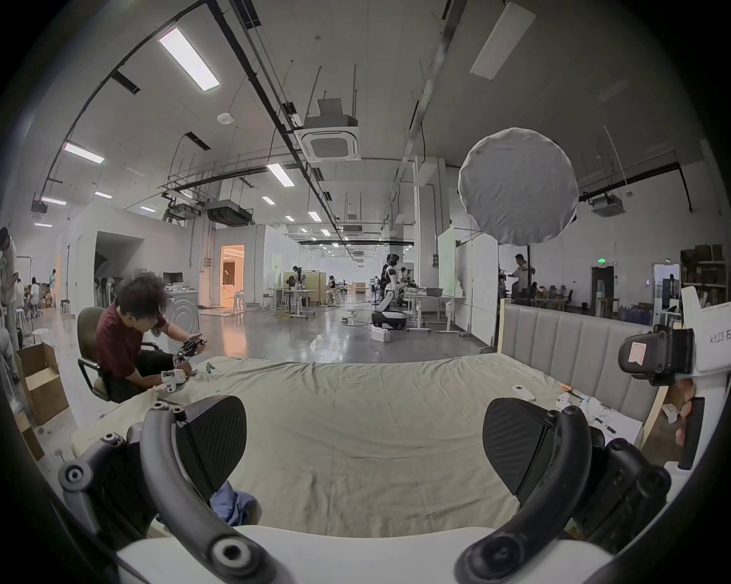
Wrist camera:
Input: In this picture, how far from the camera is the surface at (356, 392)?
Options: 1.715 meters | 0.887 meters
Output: 0.887 meters
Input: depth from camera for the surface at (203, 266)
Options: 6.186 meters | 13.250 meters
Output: 6.186 meters
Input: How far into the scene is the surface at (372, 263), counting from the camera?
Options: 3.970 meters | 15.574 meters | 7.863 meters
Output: 7.863 meters
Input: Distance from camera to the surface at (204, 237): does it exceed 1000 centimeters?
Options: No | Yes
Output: No
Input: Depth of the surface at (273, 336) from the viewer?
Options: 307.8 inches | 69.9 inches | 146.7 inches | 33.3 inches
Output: 146.7 inches
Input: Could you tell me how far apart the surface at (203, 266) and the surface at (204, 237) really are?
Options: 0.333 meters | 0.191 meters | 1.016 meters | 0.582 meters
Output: 1.016 meters
